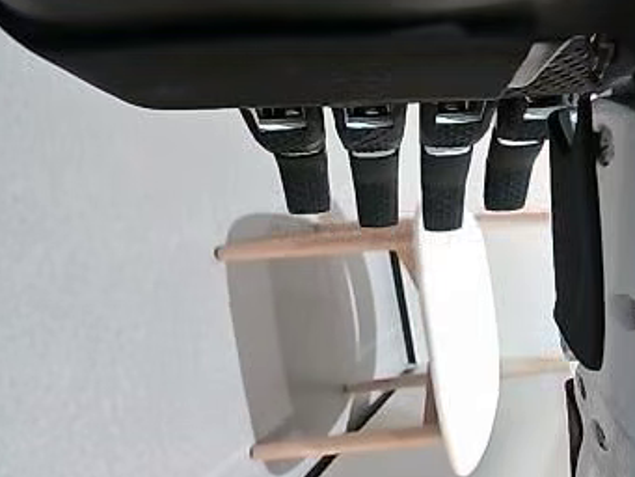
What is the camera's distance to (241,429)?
0.888m

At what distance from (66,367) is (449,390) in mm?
418

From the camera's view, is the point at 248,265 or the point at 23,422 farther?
the point at 248,265

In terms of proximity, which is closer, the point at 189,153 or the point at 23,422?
the point at 23,422

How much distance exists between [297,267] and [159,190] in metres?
0.346

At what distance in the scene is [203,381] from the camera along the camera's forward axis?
83.4 centimetres

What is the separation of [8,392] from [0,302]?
83mm

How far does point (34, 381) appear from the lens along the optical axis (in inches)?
24.41

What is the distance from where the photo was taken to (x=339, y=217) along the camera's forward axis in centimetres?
130.6

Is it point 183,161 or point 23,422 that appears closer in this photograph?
point 23,422

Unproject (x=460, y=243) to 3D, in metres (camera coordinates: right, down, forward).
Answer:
(0.208, 0.007, 0.846)

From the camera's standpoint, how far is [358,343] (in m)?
1.282

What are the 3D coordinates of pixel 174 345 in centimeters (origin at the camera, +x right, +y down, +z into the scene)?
(-17.8, 13.8, 79.2)

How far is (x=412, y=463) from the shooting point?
3.016 feet

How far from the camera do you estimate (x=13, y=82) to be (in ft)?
2.123

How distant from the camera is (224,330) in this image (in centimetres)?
88.6

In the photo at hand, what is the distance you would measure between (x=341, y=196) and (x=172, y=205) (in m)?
0.561

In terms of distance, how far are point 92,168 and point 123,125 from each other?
0.078 meters

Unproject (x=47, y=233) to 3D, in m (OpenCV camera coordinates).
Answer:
(-0.268, -0.003, 0.656)

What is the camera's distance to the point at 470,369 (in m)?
0.791

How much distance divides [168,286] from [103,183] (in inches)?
5.98
